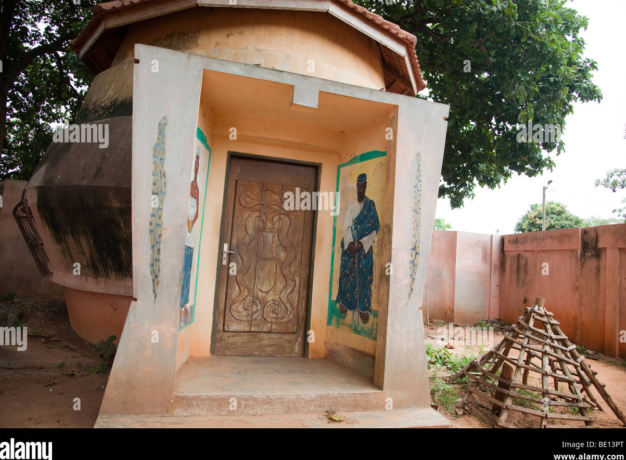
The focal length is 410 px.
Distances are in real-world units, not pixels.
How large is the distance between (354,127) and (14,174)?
13.0m

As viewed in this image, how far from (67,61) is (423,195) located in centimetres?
976

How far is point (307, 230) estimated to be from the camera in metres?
5.81

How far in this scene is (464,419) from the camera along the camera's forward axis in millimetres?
4913

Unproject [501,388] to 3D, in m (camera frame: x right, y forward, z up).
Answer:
(2.34, 5.16, -1.96)

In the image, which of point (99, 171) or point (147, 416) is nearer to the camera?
point (147, 416)

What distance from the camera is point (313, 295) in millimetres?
5661

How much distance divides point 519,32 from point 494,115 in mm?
2127

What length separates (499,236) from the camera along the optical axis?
39.1 ft

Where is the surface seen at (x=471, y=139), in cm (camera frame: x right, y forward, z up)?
(420, 1097, 240)

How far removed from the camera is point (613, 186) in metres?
19.5

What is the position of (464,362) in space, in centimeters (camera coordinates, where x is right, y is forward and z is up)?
(251, 689, -219)

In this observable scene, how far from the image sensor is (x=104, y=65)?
265 inches

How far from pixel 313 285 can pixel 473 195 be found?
8.65 metres

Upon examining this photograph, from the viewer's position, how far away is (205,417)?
12.4 feet

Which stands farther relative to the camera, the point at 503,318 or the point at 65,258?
the point at 503,318

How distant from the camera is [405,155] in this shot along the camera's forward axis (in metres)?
4.61

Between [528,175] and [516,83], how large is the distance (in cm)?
272

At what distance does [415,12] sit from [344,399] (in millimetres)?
9313

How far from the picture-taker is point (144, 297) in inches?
146
